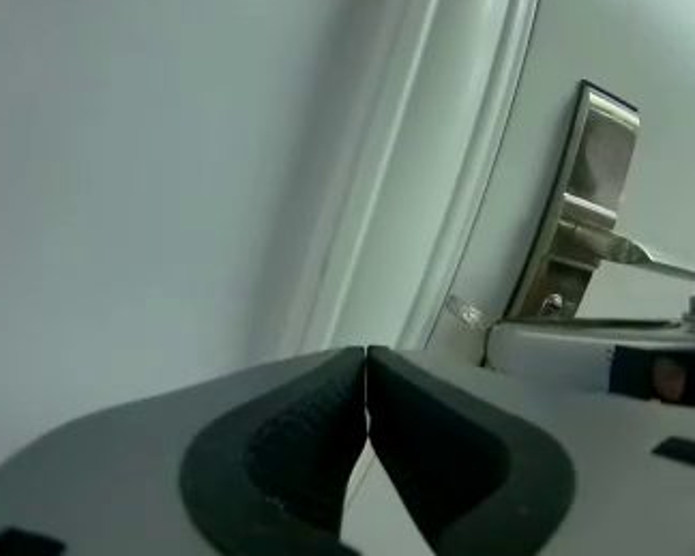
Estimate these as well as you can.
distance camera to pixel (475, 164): 22 centimeters
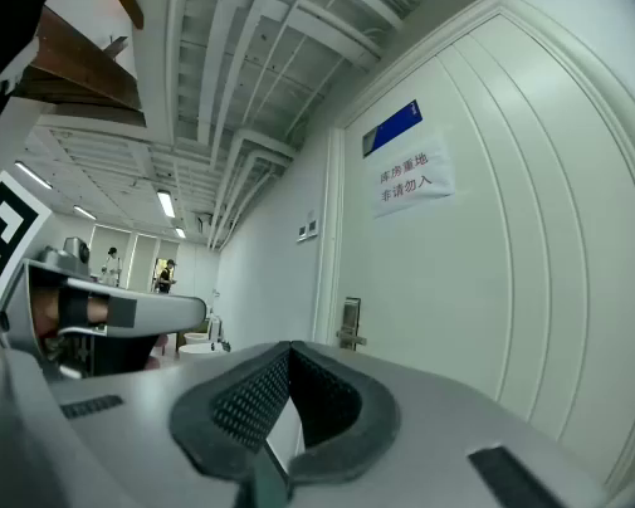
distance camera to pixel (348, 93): 93 centimeters
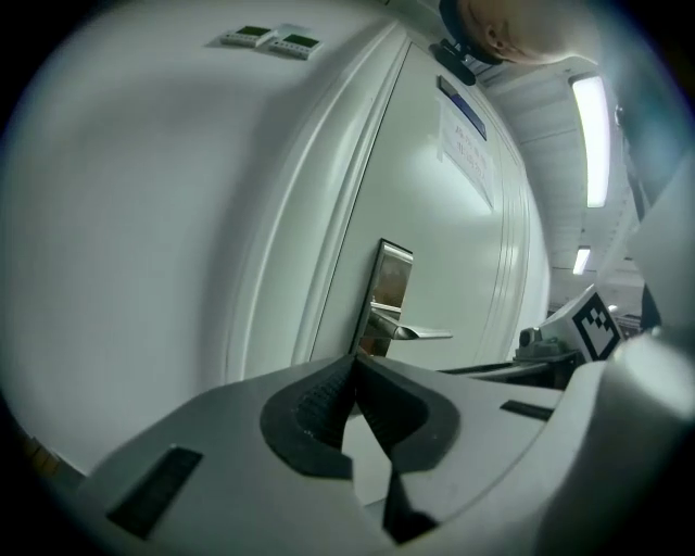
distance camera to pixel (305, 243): 19 centimeters
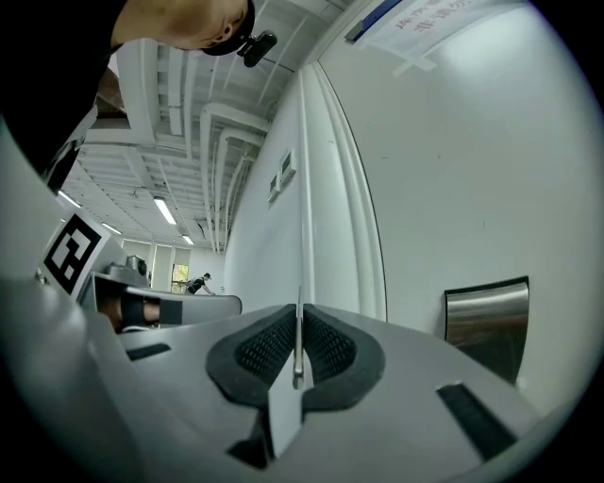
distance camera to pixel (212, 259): 357 centimeters
